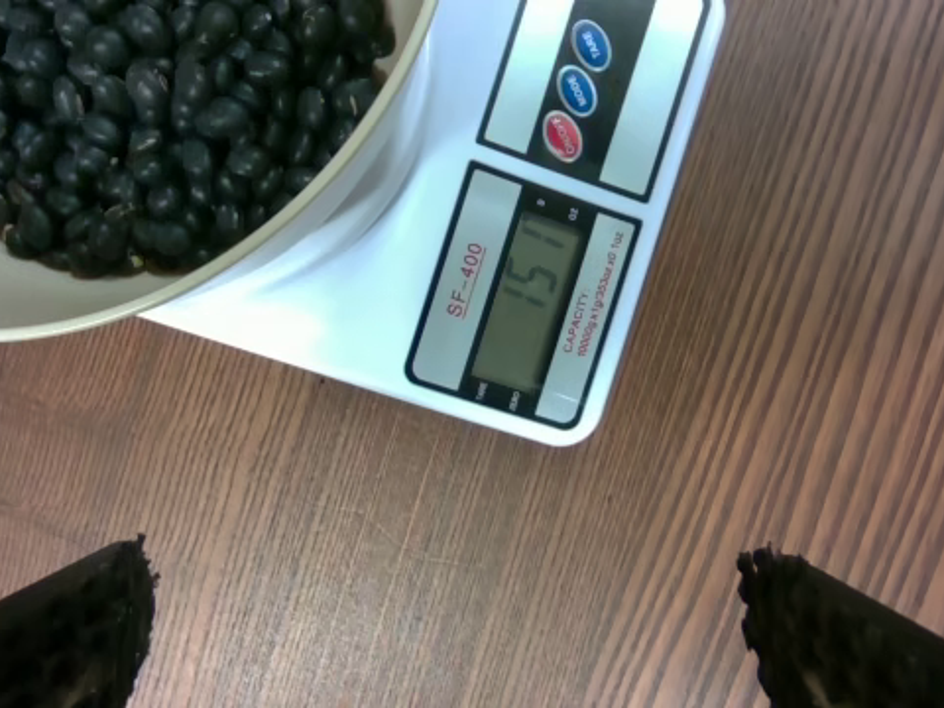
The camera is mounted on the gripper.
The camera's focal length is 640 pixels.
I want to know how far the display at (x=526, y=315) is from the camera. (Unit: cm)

19.1 centimetres.

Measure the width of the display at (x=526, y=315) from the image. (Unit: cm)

2.0 centimetres.

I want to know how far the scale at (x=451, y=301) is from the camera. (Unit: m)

0.188 metres.

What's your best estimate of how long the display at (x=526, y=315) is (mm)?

51 millimetres.

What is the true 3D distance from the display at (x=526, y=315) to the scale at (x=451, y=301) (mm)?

23 millimetres.

